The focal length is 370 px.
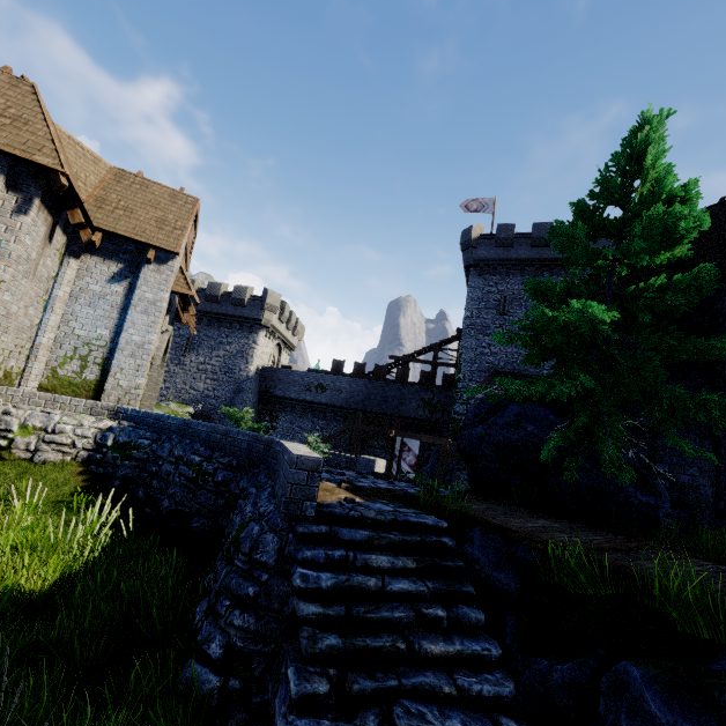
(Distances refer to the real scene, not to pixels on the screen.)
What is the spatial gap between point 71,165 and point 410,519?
14868mm

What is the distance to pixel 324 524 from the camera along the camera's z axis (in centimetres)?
482

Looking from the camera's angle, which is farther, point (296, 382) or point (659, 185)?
point (296, 382)

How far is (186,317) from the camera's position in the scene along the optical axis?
1721 cm

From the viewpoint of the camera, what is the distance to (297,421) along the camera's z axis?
108ft

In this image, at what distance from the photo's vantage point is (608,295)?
833 centimetres

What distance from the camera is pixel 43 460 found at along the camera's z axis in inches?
357

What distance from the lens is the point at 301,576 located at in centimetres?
410

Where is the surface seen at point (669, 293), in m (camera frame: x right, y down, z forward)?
(6.17, -1.40, 7.43)

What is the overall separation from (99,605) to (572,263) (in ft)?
35.2

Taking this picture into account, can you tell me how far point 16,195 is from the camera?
8890 mm

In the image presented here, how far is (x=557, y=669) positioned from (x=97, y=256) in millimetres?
14972

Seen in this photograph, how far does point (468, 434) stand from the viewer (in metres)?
9.34

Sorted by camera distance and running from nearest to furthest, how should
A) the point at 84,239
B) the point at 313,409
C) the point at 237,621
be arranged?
the point at 237,621
the point at 84,239
the point at 313,409

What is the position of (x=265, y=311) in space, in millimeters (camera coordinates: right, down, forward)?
(-8790, -4591, 33272)

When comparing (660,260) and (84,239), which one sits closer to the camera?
(660,260)

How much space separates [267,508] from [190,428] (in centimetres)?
498

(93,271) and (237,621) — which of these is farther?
(93,271)

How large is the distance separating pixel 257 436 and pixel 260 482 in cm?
123

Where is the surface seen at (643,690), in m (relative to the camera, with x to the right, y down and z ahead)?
(1.94, 2.27, 2.56)

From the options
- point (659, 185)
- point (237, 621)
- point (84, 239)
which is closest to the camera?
point (237, 621)

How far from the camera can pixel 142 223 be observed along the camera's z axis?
1268 cm

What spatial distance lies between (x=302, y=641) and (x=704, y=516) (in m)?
9.04
